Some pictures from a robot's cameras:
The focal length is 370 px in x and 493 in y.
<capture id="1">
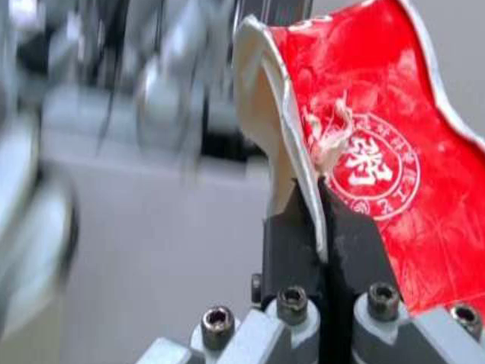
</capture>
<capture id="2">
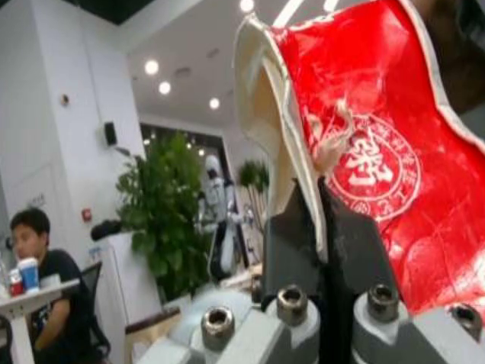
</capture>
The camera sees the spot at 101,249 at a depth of three hundred nine centimetres.
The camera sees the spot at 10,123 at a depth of three hundred fifty-six centimetres.
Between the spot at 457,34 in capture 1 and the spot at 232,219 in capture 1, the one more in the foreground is the spot at 232,219 in capture 1.
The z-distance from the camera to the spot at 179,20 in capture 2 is four hundred twenty-four centimetres.
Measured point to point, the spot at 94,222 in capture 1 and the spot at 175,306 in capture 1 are twenty-five centimetres apart.
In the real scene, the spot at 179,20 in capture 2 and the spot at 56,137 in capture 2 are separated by one hundred sixty-six centimetres, point to point.
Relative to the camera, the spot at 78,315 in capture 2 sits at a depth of two hundred eight centimetres.
